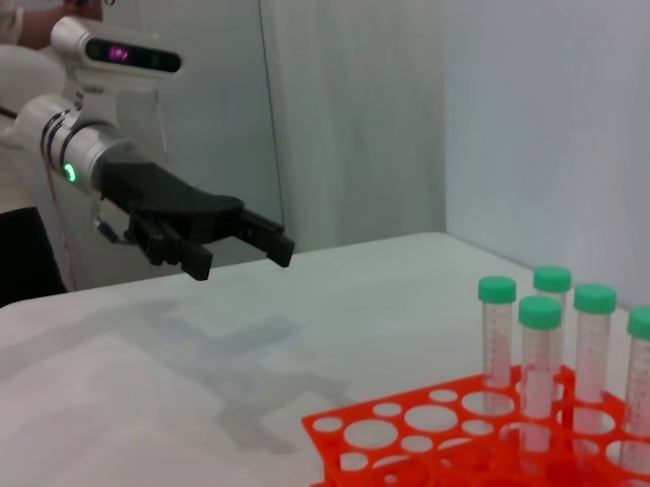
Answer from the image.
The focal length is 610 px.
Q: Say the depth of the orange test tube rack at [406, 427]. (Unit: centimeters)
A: 33.4
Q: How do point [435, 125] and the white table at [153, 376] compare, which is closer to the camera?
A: white table at [153, 376]
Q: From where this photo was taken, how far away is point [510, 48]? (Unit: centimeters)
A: 71.8
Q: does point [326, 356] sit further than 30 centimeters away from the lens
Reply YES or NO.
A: YES.
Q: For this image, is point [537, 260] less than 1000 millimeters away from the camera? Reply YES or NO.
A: YES.
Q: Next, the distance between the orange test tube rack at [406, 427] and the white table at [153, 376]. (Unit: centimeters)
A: 27.9
